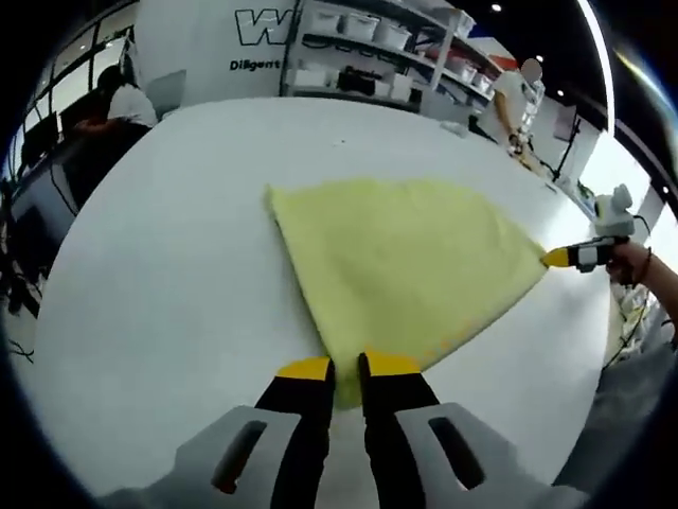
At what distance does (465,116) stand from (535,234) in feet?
4.571

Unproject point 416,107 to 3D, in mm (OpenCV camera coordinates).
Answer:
(817, -1644, 2038)

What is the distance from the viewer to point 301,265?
0.167m

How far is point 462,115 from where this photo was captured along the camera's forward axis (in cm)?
119.4

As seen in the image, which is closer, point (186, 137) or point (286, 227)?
point (286, 227)

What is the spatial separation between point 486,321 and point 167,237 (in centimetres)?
30.0

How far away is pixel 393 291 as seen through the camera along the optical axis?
160mm

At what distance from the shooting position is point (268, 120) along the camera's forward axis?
44.6 cm

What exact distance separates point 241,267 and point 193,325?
0.059 m

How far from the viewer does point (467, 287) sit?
18.1cm

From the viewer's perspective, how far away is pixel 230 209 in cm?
20.5

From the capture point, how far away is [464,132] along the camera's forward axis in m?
0.840

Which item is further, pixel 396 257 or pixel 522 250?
pixel 522 250

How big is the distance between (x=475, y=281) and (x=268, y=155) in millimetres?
316

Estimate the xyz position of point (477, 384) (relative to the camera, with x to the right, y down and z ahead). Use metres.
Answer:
(0.097, 0.095, 0.123)

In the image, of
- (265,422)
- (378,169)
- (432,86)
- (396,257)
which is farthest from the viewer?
(432,86)

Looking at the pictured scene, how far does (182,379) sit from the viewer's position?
9.5 centimetres

